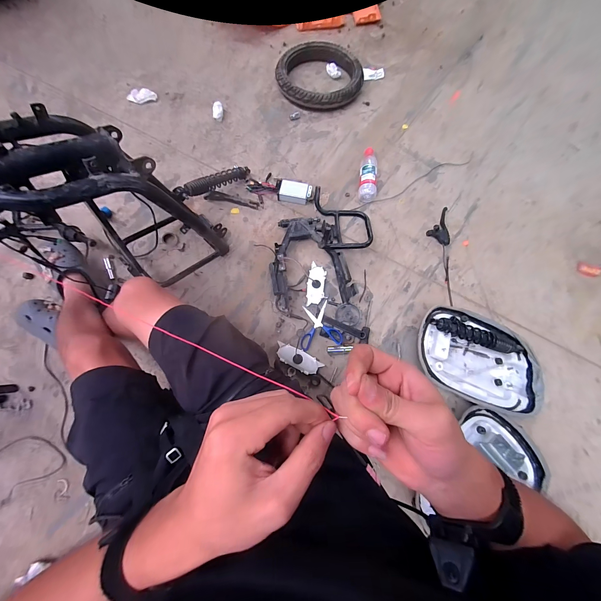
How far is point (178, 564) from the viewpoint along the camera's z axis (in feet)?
0.533

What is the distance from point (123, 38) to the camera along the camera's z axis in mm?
1191

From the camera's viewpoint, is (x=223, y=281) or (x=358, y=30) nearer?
(x=223, y=281)

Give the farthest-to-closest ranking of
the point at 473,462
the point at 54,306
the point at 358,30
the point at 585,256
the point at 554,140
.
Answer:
the point at 358,30 → the point at 554,140 → the point at 585,256 → the point at 54,306 → the point at 473,462

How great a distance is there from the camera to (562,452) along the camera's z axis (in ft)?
2.348

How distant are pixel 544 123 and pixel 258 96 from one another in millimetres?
1133

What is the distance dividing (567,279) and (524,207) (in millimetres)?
281

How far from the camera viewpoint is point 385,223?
927mm

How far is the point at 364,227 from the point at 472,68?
0.901 meters

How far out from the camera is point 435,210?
93.8 centimetres

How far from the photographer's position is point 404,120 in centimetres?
105.4

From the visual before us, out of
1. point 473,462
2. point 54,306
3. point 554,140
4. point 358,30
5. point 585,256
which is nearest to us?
point 473,462

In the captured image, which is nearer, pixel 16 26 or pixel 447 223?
pixel 447 223

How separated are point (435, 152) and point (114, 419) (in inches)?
49.80

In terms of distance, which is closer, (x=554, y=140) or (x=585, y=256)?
(x=585, y=256)

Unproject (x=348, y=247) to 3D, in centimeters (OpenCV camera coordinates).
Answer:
(15.5, -17.2, 84.9)

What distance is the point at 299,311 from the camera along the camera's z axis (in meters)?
0.830

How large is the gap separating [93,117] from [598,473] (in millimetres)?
2040

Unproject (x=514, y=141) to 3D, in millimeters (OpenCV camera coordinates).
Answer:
(825, -613, 1010)

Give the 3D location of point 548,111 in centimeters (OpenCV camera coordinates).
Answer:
(97.6, -74.1, 103.1)

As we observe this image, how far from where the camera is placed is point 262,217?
36.46 inches

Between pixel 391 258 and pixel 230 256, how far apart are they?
54.5 centimetres

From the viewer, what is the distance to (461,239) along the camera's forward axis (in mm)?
910
